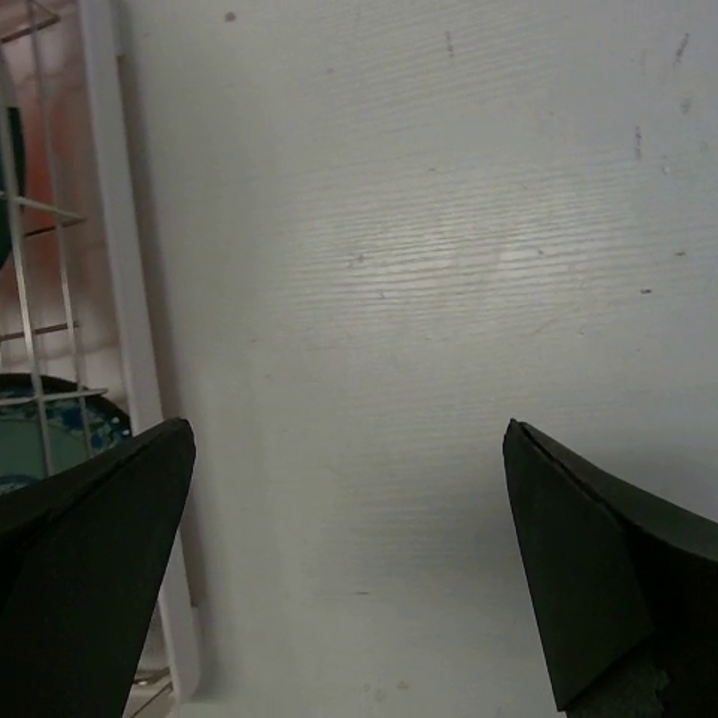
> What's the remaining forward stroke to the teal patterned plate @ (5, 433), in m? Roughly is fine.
0.06 m
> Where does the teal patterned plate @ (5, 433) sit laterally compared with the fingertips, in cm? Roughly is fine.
left: 16 cm
